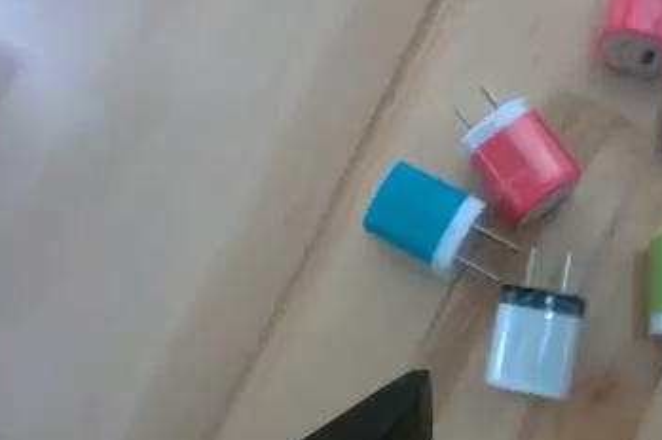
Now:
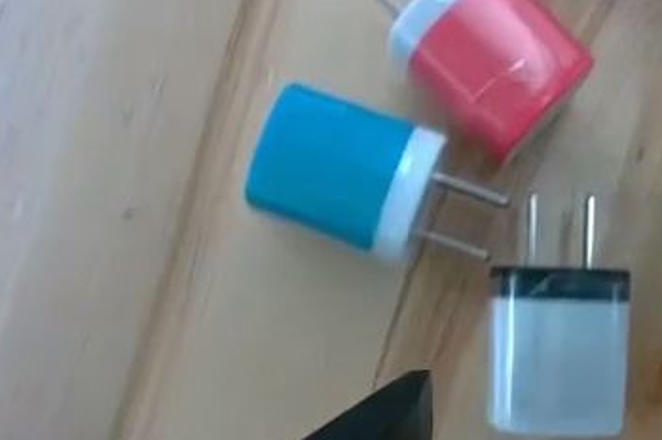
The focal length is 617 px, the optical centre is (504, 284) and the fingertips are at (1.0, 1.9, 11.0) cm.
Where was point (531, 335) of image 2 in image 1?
[519, 328]
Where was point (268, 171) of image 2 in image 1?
[379, 209]
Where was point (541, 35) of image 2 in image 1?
[551, 153]
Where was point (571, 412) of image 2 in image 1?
[538, 379]
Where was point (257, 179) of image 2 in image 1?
[371, 212]
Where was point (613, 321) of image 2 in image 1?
[571, 327]
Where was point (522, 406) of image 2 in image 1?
[508, 372]
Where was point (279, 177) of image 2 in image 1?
[385, 213]
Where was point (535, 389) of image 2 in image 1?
[518, 362]
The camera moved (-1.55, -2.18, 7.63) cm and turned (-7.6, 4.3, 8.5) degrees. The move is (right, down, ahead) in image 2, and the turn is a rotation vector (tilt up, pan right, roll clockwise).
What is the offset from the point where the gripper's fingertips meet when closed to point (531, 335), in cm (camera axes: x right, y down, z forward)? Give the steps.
In image 1: (519, 328)
Lens distortion: small
Corrected for the turn = (519, 328) rotated by (7.6, -4.3, -8.5) degrees = (473, 247)
Shift in y = 247 - 335 = -88 px
Pixels from centre = 247 - 284 = -37 px
Depth = (focal length * move down - pixels from centre * move ahead) / shift = (617 * (-2.18) - (-37) * 7.63) / (-88) = (-1345.06 - (-282.31)) / (-88) = -1062.75 / (-88) = 12.1 cm
Right of the camera = (x - centre x) * depth / focal length = (531 - 504) * 12.1 / 617 = 0.5 cm
Down from the camera = (y - centre y) * depth / focal length = (335 - 284) * 12.1 / 617 = 1.0 cm
From the fingertips = (right, down, depth) - fingertips = (0.5, 1.0, 12.1) - (1.0, 1.9, 11.0) = (-0.5, -0.9, 1.1) cm
Between the fingers? maybe
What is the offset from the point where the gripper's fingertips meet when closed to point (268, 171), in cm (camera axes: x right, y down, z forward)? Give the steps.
In image 1: (379, 209)
Lens distortion: small
Corrected for the turn = (379, 209) rotated by (7.6, -4.3, -8.5) degrees = (310, 146)
Shift in x = 310 - 268 = 42 px
Pixels from centre = 310 - 504 = -194 px
Depth = (focal length * move right - pixels from centre * move ahead) / shift = (617 * (-1.55) - (-194) * 7.63) / 42 = (-956.35 - (-1480.22)) / 42 = 523.87 / 42 = 12.5 cm
Right of the camera = (x - centre x) * depth / focal length = (268 - 504) * 12.5 / 617 = -4.8 cm
Down from the camera = (y - centre y) * depth / focal length = (171 - 284) * 12.5 / 617 = -2.3 cm
From the fingertips = (right, down, depth) - fingertips = (-4.8, -2.3, 12.5) - (1.0, 1.9, 11.0) = (-5.8, -4.2, 1.5) cm
Between the fingers? no
